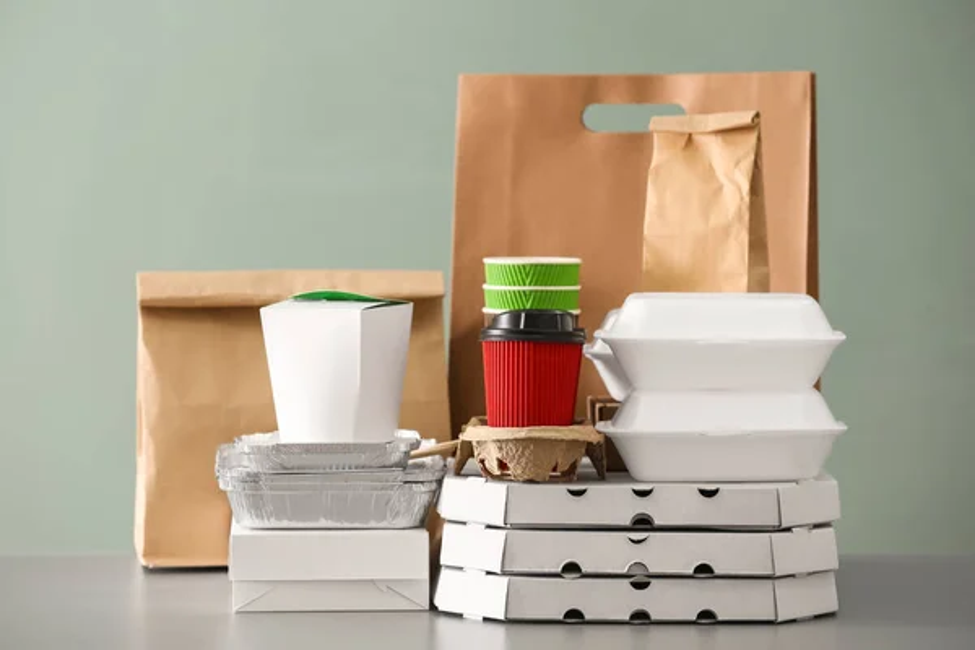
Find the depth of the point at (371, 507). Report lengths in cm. It's roughly 176.9 cm from the lens.
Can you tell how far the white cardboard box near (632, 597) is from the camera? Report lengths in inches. Somewhere near 67.4 in.
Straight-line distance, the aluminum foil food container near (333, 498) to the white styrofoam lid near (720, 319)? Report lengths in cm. roughly 35.5 cm
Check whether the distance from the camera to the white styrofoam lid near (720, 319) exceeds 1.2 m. yes
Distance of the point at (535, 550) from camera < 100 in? yes
